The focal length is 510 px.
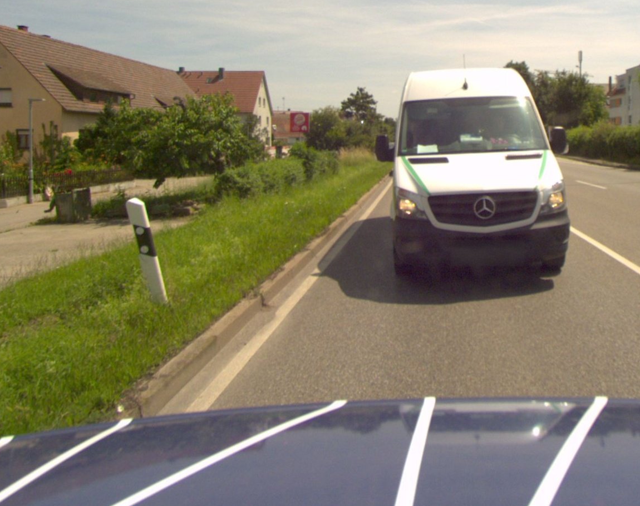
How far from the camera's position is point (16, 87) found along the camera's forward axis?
3713 cm

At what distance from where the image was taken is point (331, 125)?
45439 mm

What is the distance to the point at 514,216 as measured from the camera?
498 centimetres

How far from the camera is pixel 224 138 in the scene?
1709 centimetres

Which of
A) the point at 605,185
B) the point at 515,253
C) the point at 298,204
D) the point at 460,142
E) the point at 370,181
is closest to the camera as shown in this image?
the point at 515,253

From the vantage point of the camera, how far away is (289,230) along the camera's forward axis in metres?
8.80

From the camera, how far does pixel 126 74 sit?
4856cm

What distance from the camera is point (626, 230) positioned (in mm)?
7964

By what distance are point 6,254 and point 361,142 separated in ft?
107

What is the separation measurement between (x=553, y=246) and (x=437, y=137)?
2.83 m

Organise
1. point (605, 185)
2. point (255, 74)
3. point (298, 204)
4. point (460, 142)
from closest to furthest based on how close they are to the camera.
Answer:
point (460, 142), point (298, 204), point (605, 185), point (255, 74)

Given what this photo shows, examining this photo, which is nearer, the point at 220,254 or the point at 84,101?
the point at 220,254

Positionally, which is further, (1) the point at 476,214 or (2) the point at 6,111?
(2) the point at 6,111

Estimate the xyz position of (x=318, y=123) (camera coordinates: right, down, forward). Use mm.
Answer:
(108, -11269, 44085)

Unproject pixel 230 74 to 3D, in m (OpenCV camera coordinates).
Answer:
(-12.00, -24.98, 71.67)

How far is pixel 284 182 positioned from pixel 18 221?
27.2ft

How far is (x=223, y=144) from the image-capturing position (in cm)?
1736

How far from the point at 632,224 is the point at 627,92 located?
225 feet

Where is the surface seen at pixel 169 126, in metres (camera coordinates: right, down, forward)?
(-4.29, -3.84, 15.94)

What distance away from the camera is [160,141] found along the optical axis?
49.9ft

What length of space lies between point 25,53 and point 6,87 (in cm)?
263

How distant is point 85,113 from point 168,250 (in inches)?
1382

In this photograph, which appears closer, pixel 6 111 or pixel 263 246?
pixel 263 246
